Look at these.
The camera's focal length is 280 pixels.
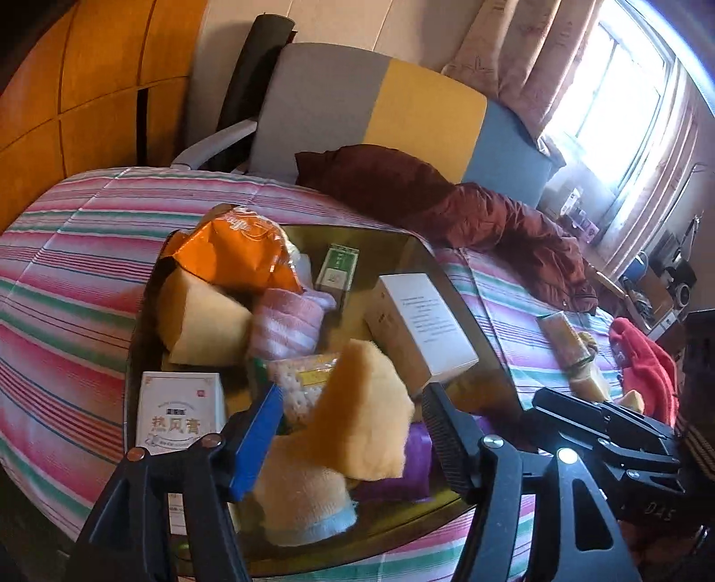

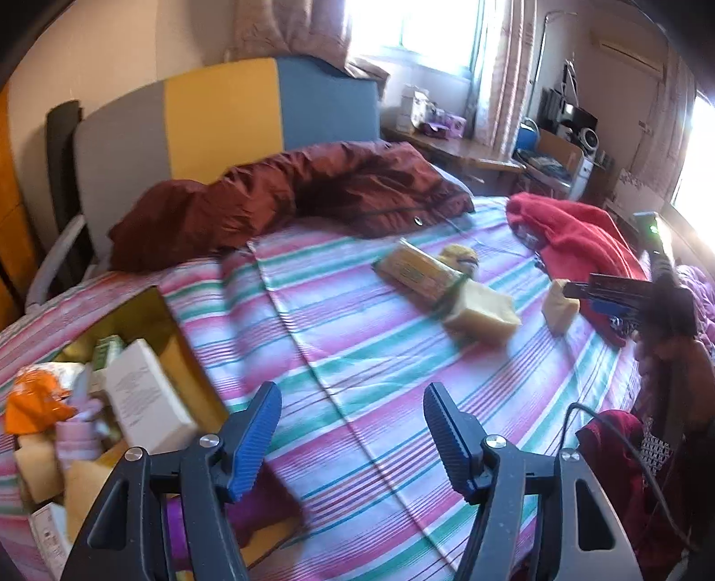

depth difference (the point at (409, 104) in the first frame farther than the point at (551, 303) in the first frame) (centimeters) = 27
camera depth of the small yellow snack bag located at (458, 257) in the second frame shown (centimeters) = 35
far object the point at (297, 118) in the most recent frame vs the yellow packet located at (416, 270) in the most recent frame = point at (297, 118) in the most recent frame
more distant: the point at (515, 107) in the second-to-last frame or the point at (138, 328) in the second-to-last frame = point at (515, 107) in the second-to-last frame
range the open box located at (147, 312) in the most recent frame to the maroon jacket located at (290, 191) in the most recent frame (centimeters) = 26
